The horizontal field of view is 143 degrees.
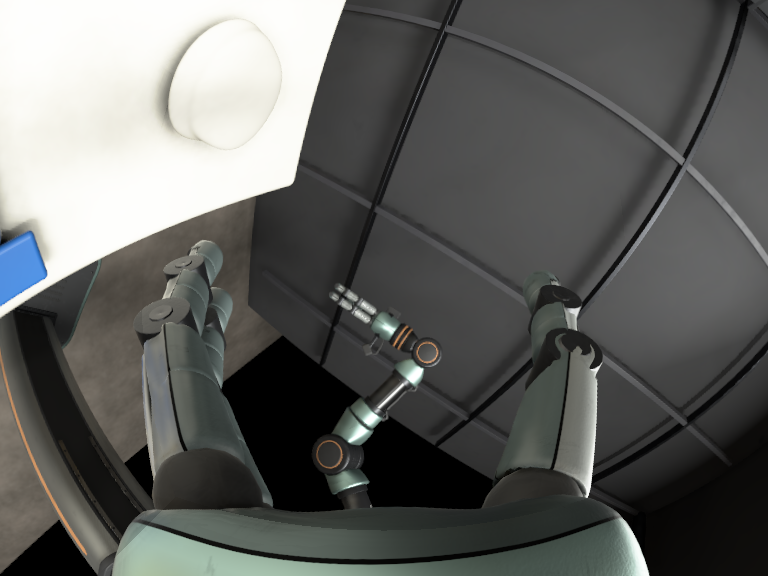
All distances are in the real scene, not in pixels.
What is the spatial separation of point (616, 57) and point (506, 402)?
141.4 centimetres

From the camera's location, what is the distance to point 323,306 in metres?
1.59

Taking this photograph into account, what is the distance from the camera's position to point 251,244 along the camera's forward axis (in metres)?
1.68

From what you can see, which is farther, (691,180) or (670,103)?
(691,180)

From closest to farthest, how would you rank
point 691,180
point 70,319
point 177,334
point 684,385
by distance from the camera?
point 177,334
point 691,180
point 70,319
point 684,385

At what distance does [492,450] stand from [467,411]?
33.3 cm

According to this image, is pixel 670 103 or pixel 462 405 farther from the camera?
pixel 462 405

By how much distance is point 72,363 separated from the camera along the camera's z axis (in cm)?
84.0

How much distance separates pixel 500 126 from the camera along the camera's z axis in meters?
0.82

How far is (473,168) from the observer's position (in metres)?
0.93

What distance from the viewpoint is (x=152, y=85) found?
21.8cm

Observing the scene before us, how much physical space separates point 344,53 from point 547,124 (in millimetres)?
773

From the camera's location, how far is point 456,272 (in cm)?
113.2

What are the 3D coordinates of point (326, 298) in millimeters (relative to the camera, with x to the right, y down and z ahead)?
(-292, 53, 1552)

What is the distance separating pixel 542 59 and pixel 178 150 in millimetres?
953

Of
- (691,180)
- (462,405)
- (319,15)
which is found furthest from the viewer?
(462,405)

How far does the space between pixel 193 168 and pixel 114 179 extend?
0.12 m

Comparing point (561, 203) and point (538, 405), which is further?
point (561, 203)

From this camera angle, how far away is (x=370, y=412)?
639mm

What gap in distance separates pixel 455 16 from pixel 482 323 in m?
1.10

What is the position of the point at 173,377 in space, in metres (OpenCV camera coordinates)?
(-0.041, 0.017, 0.048)

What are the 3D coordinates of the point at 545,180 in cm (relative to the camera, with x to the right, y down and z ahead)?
(50.1, -33.4, 82.9)

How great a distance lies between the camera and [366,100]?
98.6 centimetres
